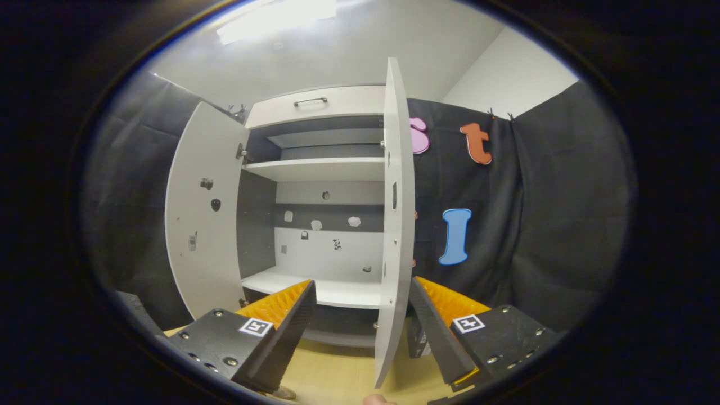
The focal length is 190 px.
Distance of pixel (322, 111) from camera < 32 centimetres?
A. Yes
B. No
B.
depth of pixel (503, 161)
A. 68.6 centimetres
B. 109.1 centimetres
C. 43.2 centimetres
A.
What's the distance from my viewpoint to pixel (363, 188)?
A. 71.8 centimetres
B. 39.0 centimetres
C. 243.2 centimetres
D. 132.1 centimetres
A.
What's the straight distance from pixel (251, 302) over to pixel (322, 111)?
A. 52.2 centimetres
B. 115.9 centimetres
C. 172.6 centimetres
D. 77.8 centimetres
D.
